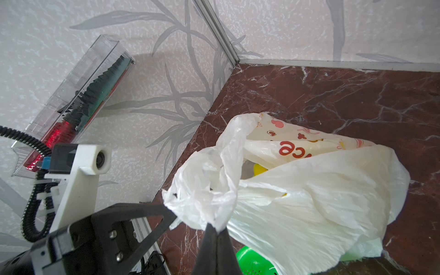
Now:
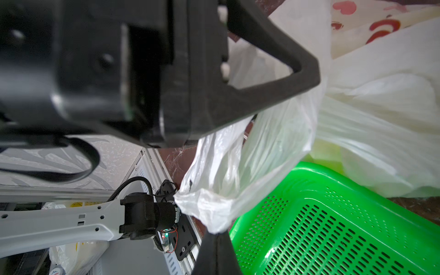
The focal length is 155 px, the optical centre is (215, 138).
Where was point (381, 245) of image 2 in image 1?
out of view
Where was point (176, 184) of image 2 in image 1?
[164, 255]
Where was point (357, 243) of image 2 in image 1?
out of view
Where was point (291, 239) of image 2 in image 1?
out of view
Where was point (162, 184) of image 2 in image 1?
[151, 256]
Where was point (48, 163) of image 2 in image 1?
hidden
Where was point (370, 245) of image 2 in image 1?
out of view
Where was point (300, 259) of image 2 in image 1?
out of view
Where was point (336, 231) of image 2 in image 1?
out of view
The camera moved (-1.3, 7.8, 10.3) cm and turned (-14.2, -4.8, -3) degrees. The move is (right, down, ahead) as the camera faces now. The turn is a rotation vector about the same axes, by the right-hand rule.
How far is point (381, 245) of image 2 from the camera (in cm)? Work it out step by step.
In image 1: out of view, so can't triangulate
Estimated depth ~ 19.7 cm
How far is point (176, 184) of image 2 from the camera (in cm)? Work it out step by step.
In image 1: (164, 255)
Lens distortion: small, but non-square pixels can throw off triangulation
Estimated depth ~ 46.6 cm
